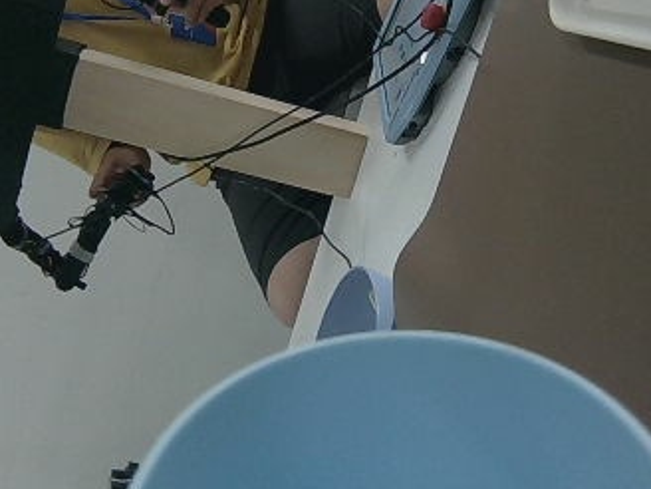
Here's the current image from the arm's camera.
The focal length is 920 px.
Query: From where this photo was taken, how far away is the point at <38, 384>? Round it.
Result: 9 feet
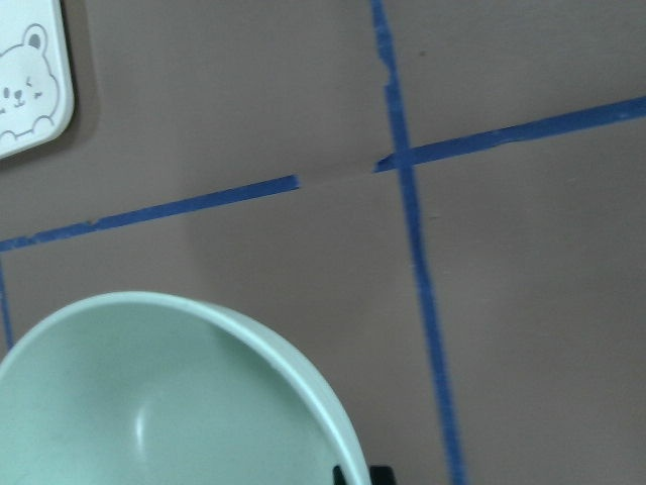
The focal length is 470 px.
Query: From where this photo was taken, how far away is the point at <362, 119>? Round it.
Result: 1 foot
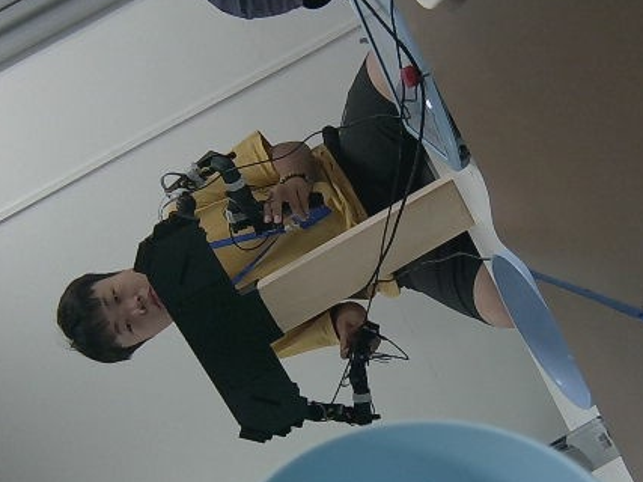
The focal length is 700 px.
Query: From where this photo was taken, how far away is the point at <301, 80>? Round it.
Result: 8 feet
